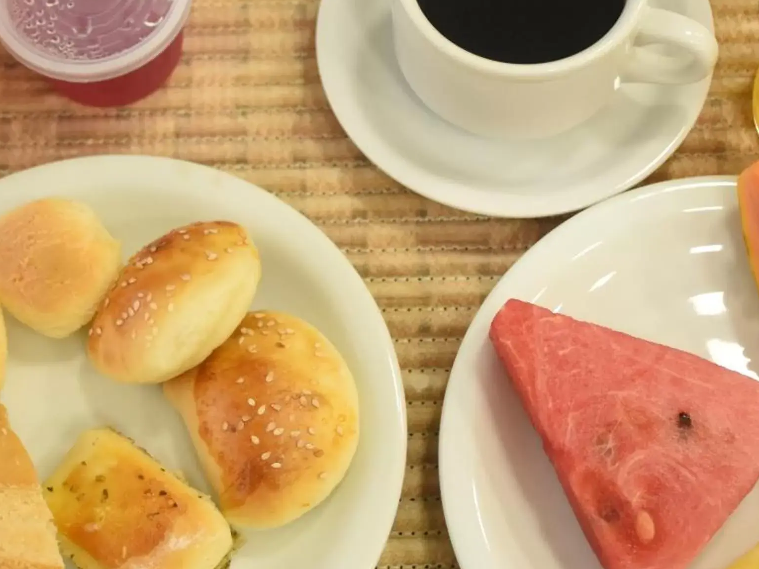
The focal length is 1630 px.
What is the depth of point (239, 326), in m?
0.573
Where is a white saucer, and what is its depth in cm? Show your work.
Position in the image: (480, 157)
Edges: (317, 59), (685, 133)
Span in the image = √((685 - 317)² + (133 - 59)²) = 375 px
Physical span ≈ 14.0 cm
Depth = focal length · physical span / span in the image = 1630 · 14.0 / 375 = 60.9 cm
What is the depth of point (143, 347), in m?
0.556
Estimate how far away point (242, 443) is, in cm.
55.1
